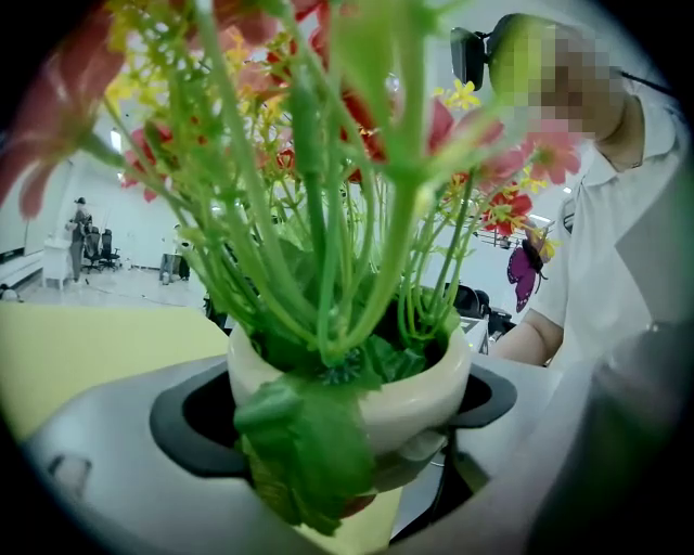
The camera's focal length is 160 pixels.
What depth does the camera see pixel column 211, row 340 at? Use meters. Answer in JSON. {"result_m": 0.472}
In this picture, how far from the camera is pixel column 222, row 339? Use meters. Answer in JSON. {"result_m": 0.504}
